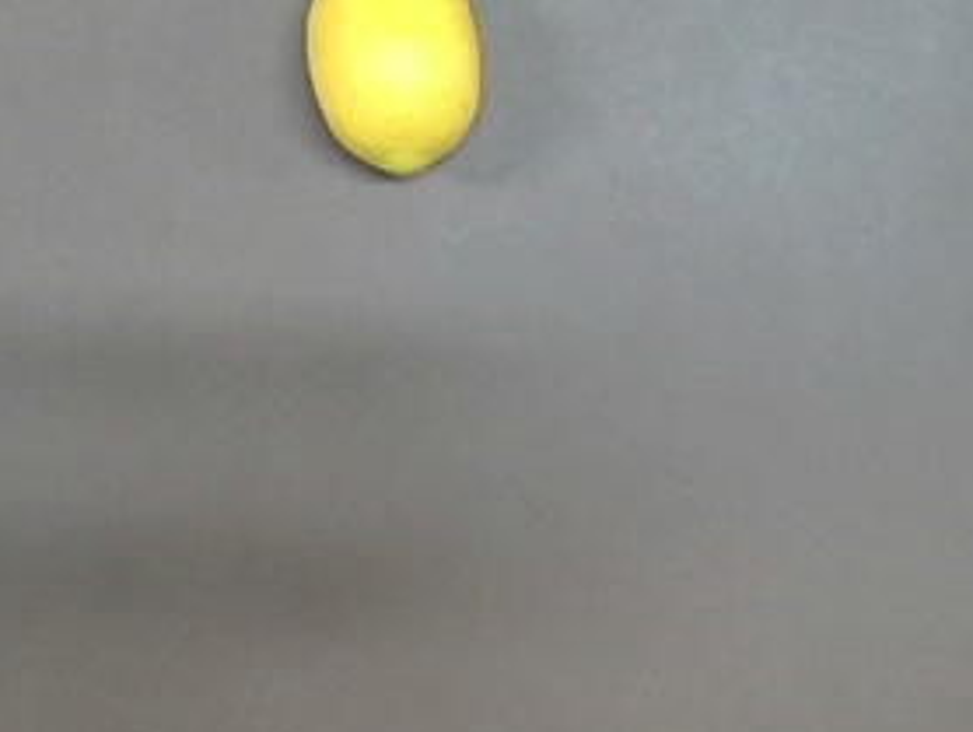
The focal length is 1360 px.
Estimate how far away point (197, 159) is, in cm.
55.5
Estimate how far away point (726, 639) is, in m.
0.58
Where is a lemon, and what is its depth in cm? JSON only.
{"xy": [393, 68], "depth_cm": 49.1}
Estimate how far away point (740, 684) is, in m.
0.59
